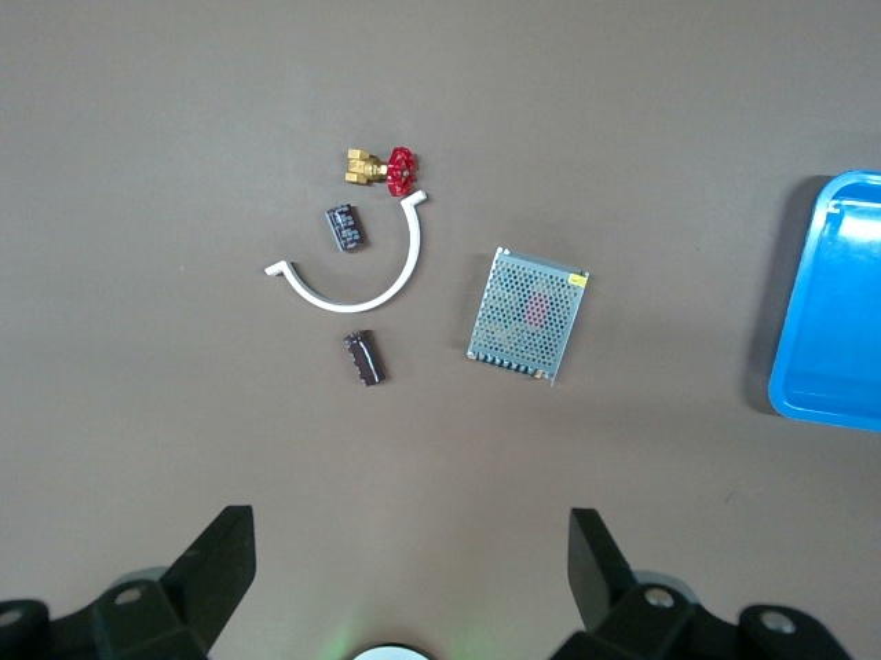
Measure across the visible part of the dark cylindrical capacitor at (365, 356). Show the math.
Real size ≈ 6.3 cm
Opposite edges: (355, 331), (377, 382)
Size in pixels = √((377 - 355)² + (382 - 331)²) = 56 px
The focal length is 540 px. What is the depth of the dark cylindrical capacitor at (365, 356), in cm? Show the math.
Distance = focal length · real size / size in pixels = 540 · 6.3 / 56 = 60.8 cm
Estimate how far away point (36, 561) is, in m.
0.714
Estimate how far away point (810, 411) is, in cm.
57.2
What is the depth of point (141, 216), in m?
0.620
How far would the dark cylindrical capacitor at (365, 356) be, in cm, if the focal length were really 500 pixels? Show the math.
Distance = focal length · real size / size in pixels = 500 · 6.3 / 56 = 56.2 cm
